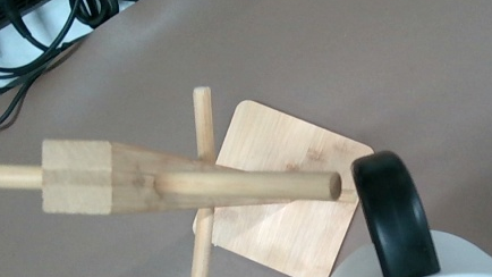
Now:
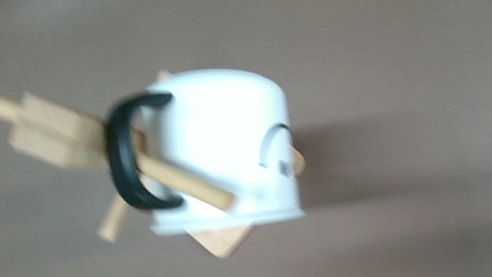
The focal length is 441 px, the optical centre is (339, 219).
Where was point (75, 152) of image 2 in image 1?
[117, 190]
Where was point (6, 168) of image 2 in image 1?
[86, 267]
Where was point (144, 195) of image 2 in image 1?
moved
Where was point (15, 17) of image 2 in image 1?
[50, 119]
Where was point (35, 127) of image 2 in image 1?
[63, 176]
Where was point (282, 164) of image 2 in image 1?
moved
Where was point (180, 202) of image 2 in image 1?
moved
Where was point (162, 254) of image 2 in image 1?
out of view
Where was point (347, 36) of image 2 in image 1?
[371, 4]
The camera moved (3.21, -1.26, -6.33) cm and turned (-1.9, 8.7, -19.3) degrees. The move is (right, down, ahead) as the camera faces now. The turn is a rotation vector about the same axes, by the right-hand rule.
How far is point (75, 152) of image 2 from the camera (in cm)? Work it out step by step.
Same point in image 1: (117, 190)
Lens distortion: small
Corrected for the turn = (117, 190) rotated by (1.9, -8.7, 19.3) degrees = (53, 81)
Disparity in y = 81 - 152 = -71 px
Pixels from centre = 81 - 219 = -138 px
Depth = (focal length · move down - pixels from centre · move ahead) / disparity = (441 · (-1.26) - (-138) · (-6.33)) / (-71) = (-555.66 - 873.54) / (-71) = -1429.2 / (-71) = 20.1 cm
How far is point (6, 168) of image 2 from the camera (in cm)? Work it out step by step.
Same point in image 1: (86, 267)
Lens distortion: small
Corrected for the turn = (86, 267) rotated by (1.9, -8.7, 19.3) degrees = (-11, 149)
Disparity in y = 149 - 168 = -19 px
Pixels from centre = 149 - 219 = -70 px
Depth = (focal length · move down - pixels from centre · move ahead) / disparity = (441 · (-1.26) - (-70) · (-6.33)) / (-19) = (-555.66 - 443.1) / (-19) = -998.76 / (-19) = 52.6 cm
